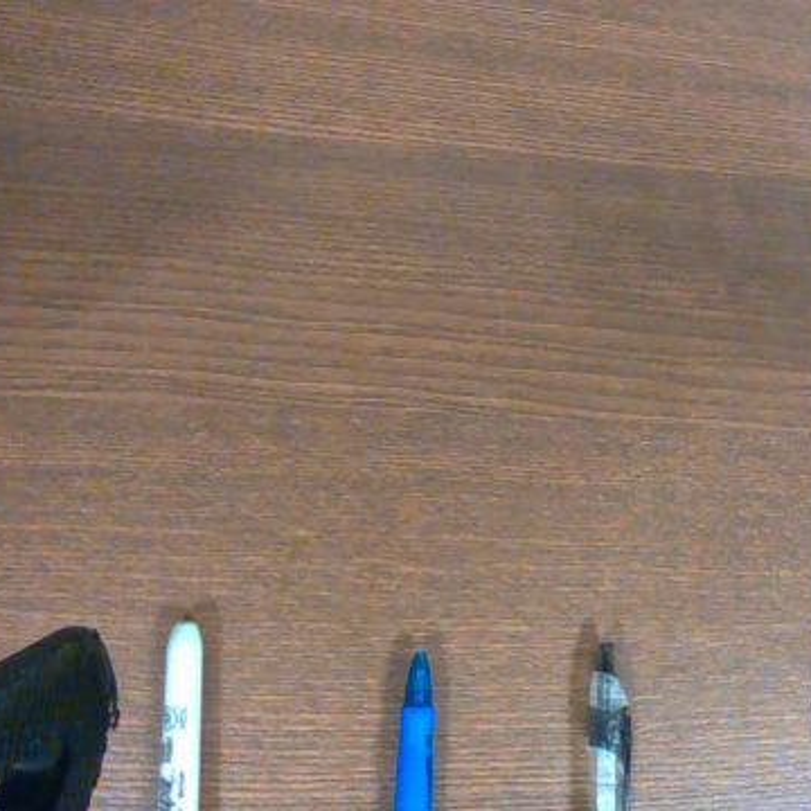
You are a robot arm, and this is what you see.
<question>How would you describe where the blue pen is, relative to the fingers, on all three gripper axes? Answer in a sentence.</question>
<answer>Expressed in the hand's own frame, the displacement to the blue pen is 0.019 meters left, 0.118 meters down and 0.093 meters forward.</answer>
<question>I need the approach-axis distance from the fingertips to the marker near [188, 645]. Answer in a sentence.</question>
<answer>In the gripper's forward direction, the gap from the tips to the marker near [188, 645] measures 0.104 meters.</answer>
<question>Do I correct left or right to get aligned with the marker near [188, 645]? Answer in a sentence.</question>
<answer>In the photo, the marker near [188, 645] is found to the left of the gripper.</answer>
